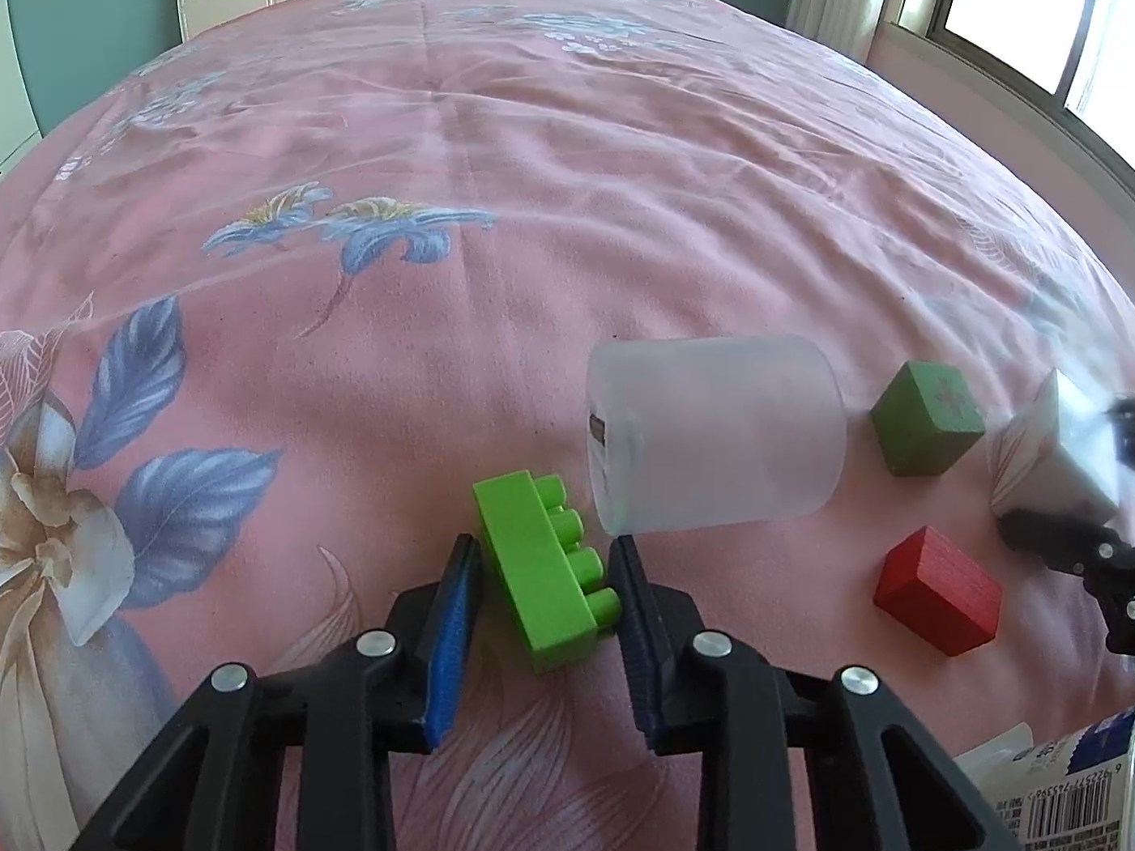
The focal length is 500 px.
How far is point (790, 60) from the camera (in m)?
0.524
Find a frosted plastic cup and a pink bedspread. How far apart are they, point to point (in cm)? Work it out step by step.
Frosted plastic cup: at (712, 430), depth ≈ 10.1 cm
Pink bedspread: at (212, 376), depth ≈ 13.6 cm
Offset in the image plane ≈ 14.7 cm
Depth offset = 13.6 - 10.1 = 3.5 cm
Total distance = √(offset in the image plane² + depth offset²) = √(14.7² + 3.5²) = 15.1 cm
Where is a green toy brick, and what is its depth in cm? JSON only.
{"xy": [564, 606], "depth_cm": 9.3}
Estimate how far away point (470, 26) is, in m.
0.485
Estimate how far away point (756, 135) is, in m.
0.272
